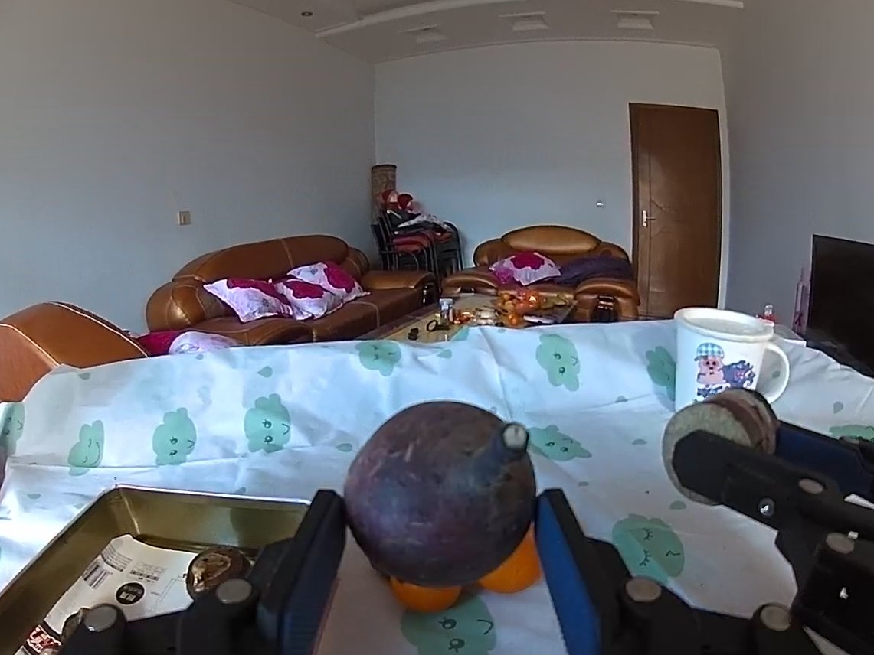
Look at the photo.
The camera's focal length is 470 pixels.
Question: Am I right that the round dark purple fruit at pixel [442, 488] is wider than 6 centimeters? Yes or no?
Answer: no

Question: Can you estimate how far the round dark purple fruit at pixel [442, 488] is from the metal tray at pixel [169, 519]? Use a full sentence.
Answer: In the real scene, the metal tray at pixel [169, 519] and the round dark purple fruit at pixel [442, 488] are separated by 23.0 centimeters, point to point.

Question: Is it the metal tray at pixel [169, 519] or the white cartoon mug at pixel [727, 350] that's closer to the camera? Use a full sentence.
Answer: Of the metal tray at pixel [169, 519] and the white cartoon mug at pixel [727, 350], the camera is closer to the metal tray.

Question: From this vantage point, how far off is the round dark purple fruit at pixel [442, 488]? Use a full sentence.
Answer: The round dark purple fruit at pixel [442, 488] lies at roughly 10.0 centimeters from the camera.

